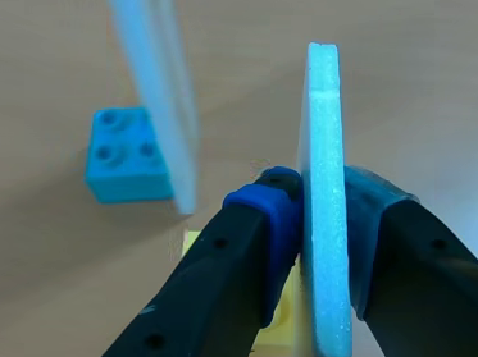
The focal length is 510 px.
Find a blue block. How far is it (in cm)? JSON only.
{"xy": [127, 155], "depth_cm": 18.0}
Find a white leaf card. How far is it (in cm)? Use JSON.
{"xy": [324, 133], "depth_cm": 10.0}
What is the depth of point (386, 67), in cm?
23.1
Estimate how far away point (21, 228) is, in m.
0.19
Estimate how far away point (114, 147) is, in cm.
18.1
